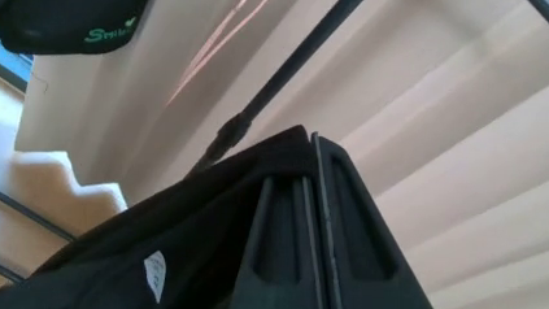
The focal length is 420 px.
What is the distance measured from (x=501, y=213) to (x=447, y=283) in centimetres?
28.6

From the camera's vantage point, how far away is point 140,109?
3.461 feet

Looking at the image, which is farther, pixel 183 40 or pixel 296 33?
pixel 183 40

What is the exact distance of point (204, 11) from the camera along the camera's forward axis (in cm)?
84.6

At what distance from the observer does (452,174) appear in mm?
839

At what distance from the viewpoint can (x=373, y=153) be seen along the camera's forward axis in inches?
35.33

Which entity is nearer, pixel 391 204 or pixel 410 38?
pixel 410 38

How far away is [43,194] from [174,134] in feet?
1.593

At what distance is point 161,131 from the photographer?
1.105 meters

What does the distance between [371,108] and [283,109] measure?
223mm

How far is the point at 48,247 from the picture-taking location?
1.155 metres

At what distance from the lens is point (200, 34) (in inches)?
35.35

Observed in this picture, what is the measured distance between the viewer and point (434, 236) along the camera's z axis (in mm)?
970

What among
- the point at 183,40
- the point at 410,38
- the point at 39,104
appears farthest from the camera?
the point at 39,104

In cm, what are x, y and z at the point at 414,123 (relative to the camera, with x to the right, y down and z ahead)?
(27.3, -5.9, 81.6)

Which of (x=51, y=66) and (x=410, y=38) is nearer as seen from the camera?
(x=410, y=38)

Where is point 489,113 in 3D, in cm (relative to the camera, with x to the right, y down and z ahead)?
(37.7, -7.2, 73.2)

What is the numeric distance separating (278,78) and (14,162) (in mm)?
1043

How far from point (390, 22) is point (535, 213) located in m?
0.481

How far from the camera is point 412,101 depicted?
2.570 ft

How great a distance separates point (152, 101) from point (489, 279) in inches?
36.45

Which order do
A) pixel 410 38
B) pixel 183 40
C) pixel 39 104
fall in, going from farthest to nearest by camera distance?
pixel 39 104 > pixel 183 40 > pixel 410 38

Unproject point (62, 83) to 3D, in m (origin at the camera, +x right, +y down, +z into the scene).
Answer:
(-0.519, -0.174, 1.035)
